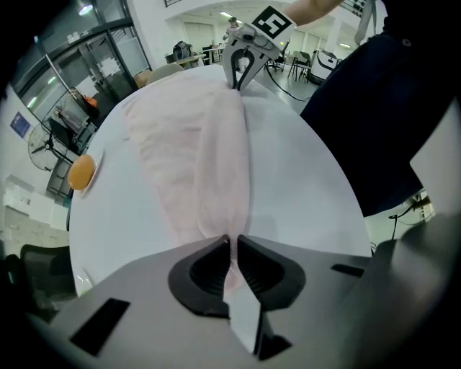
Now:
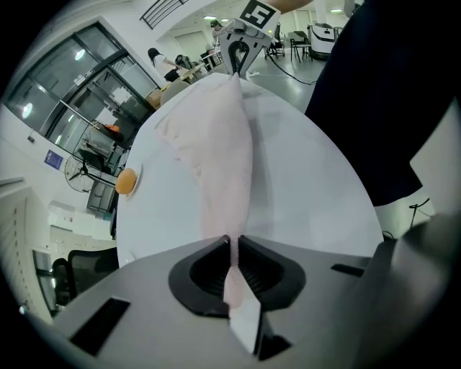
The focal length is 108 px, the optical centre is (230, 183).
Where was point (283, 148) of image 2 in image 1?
[297, 170]
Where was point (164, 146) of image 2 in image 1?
[135, 133]
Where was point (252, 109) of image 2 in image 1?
[260, 112]
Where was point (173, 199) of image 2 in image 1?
[136, 215]
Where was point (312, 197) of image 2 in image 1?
[325, 237]
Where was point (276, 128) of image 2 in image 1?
[289, 143]
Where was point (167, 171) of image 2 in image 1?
[132, 169]
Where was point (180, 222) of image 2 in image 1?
[146, 253]
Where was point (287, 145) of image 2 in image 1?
[301, 168]
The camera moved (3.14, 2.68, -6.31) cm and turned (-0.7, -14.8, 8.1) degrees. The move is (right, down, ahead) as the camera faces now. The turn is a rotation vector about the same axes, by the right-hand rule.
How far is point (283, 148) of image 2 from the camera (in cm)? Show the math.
In image 1: (297, 170)
Lens distortion: too large to triangulate
Depth by eye ≈ 17.2 cm
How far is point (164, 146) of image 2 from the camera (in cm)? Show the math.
In image 1: (135, 133)
Lens distortion: too large to triangulate
Depth by eye ≈ 31.4 cm
